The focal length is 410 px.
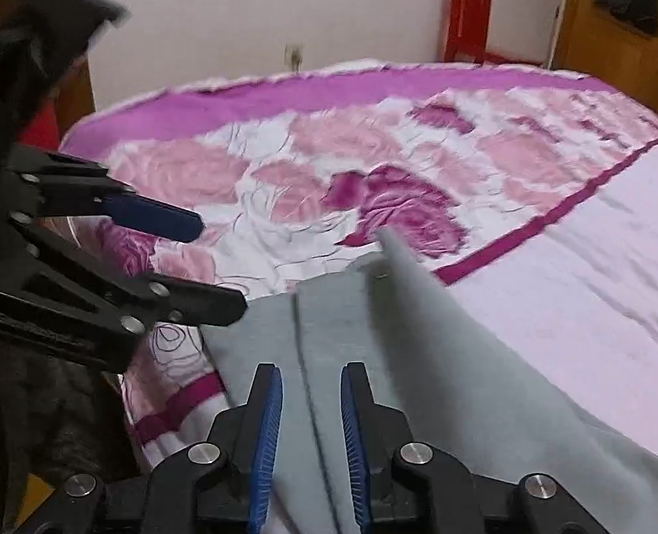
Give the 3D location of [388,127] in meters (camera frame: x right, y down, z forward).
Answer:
(0.075, -0.176, 0.492)

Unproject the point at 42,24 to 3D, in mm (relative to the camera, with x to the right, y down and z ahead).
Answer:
(-82, -71, 81)

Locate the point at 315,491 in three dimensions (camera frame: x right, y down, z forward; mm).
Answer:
(-6, 103, 168)

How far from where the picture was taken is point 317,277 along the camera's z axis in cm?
28.1

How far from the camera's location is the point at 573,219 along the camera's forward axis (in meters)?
0.383

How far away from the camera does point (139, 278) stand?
0.494ft

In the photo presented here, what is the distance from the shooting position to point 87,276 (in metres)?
0.130

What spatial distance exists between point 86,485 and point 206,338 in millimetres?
170

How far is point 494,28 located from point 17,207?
293.5 centimetres

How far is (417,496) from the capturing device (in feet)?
0.232

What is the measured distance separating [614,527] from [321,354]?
7.92 inches

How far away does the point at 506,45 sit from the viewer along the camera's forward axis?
95.74 inches

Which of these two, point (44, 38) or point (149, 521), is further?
point (44, 38)

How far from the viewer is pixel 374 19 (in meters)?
1.735

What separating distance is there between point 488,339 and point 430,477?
17.7cm

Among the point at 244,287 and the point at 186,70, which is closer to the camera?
the point at 244,287

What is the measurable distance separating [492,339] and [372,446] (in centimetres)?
17.4

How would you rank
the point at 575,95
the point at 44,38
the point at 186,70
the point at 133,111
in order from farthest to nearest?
the point at 186,70, the point at 575,95, the point at 133,111, the point at 44,38

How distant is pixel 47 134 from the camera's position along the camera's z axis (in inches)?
37.22

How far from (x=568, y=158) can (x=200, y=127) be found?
49.8cm

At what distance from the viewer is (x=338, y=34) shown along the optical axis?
1.686 m

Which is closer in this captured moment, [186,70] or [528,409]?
[528,409]

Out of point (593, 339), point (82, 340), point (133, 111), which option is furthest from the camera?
point (133, 111)
